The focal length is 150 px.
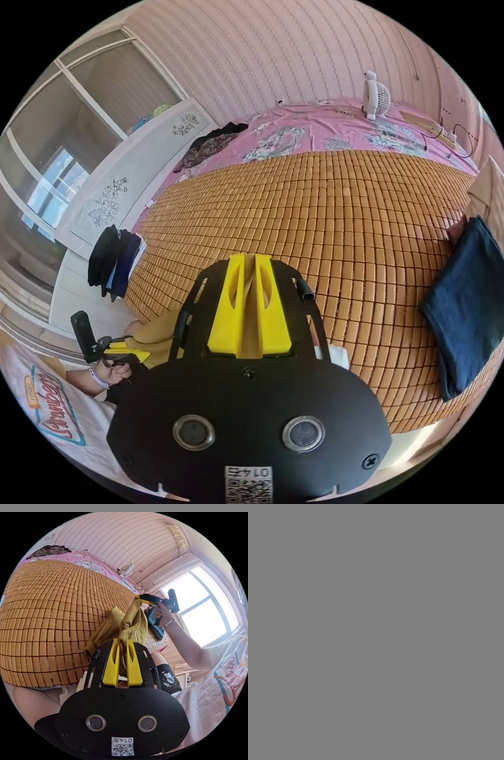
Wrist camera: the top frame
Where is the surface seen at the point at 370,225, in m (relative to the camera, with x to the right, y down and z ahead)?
(0.255, -0.057, 0.269)

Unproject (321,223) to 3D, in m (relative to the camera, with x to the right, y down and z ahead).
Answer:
(0.160, -0.066, 0.328)

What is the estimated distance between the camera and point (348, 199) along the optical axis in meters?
0.321

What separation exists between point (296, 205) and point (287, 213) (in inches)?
1.29

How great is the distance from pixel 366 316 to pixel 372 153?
52.2 centimetres

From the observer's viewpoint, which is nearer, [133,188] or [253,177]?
[253,177]

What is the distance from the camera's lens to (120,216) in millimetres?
787

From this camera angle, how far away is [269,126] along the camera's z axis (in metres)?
0.784

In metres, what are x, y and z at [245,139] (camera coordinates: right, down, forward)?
(-0.045, -0.699, 0.802)

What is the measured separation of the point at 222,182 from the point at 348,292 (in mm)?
596

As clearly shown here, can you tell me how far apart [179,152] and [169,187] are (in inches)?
17.28

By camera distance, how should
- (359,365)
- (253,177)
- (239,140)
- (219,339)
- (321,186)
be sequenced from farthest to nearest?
1. (239,140)
2. (253,177)
3. (321,186)
4. (359,365)
5. (219,339)

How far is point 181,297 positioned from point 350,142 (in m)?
0.805

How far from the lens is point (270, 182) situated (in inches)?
18.49

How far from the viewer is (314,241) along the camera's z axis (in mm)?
315

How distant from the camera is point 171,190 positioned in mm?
852

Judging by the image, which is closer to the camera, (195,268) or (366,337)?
(366,337)

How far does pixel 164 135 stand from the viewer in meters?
0.921

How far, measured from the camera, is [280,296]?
80 millimetres

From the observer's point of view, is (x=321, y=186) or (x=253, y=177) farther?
(x=253, y=177)

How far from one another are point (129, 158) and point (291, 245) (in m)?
1.225

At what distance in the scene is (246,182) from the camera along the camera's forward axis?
0.527 m

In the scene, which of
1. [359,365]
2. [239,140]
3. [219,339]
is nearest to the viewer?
[219,339]
